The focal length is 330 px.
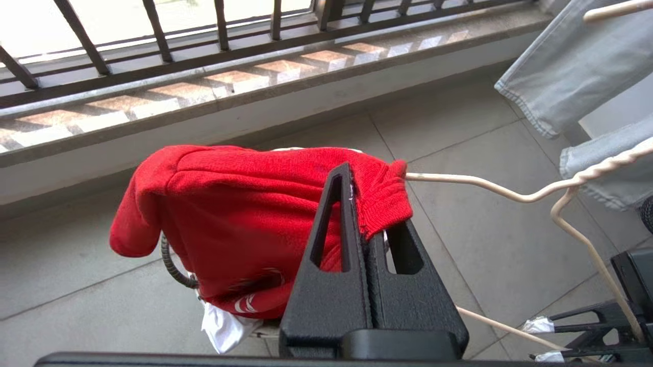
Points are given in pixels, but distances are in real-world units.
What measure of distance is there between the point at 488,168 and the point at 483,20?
0.530 meters

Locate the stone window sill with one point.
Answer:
(255, 81)

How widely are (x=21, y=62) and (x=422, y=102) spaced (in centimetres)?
117.4

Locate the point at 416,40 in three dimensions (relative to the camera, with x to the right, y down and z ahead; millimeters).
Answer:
(298, -498, 1101)

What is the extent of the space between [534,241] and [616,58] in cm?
69.2

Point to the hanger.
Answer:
(489, 185)

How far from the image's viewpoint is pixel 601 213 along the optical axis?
125.3cm

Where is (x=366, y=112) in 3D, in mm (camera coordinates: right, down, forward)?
(144, -282, 1217)

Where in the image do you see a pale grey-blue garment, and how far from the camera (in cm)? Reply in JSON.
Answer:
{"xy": [571, 66], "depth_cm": 69.3}

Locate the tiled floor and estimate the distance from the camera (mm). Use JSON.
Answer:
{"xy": [459, 138], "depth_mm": 1256}

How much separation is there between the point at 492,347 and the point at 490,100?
3.121ft

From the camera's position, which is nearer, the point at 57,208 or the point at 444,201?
the point at 57,208

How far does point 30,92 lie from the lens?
667 millimetres

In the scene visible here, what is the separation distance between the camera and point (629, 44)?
1.937 feet

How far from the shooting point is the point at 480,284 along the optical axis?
1.038 metres

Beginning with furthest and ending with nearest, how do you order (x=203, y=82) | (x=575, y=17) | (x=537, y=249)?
(x=537, y=249)
(x=203, y=82)
(x=575, y=17)

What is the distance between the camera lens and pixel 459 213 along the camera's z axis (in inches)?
44.43

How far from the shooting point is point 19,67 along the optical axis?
619 millimetres

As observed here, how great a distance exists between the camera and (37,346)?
2.399 ft

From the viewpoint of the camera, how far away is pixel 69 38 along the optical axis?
67.6 centimetres

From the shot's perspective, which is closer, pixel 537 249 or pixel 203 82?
pixel 203 82
